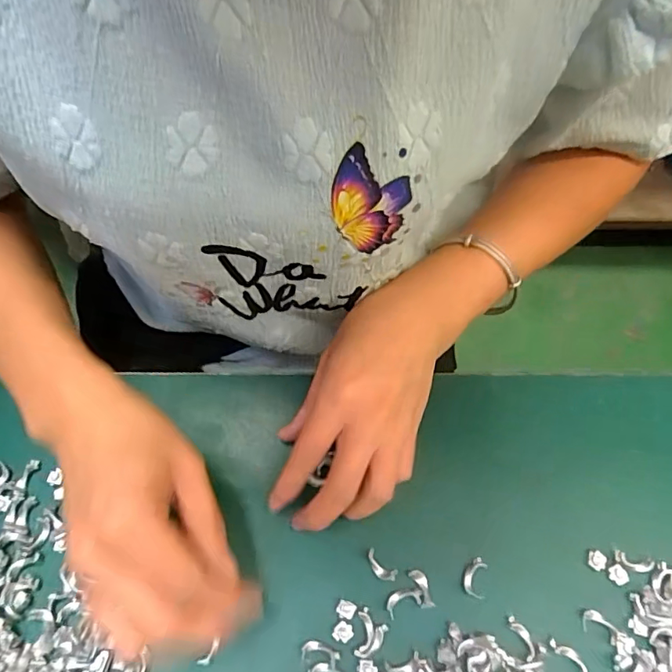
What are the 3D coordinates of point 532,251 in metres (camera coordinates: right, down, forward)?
(0.128, -0.055, 0.323)

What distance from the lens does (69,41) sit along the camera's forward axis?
0.602 feet

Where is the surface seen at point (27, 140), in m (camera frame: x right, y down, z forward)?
(-0.129, -0.082, 0.208)

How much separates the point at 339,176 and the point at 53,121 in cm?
11.8

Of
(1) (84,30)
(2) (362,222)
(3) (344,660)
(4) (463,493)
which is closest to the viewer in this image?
(1) (84,30)

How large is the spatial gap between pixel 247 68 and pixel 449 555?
25.6cm

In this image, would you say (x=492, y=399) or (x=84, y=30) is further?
(x=492, y=399)

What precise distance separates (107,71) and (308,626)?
0.893 feet

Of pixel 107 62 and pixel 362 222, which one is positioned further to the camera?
pixel 362 222

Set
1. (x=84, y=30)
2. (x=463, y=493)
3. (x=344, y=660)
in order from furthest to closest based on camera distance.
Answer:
(x=463, y=493)
(x=344, y=660)
(x=84, y=30)

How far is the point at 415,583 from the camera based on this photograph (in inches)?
10.53

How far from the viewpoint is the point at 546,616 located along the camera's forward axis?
0.261m

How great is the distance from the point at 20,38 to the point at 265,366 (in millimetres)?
282

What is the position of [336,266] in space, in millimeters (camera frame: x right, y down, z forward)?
(0, -35, 254)

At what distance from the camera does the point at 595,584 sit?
0.268 metres

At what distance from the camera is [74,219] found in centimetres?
24.3

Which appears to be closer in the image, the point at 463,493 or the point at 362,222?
the point at 362,222

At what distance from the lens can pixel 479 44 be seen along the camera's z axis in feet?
0.633

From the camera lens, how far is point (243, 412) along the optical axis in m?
0.317

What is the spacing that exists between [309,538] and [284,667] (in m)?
0.062

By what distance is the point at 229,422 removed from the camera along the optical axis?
12.34 inches

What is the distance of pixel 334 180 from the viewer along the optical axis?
0.693ft

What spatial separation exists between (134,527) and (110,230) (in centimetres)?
13.3
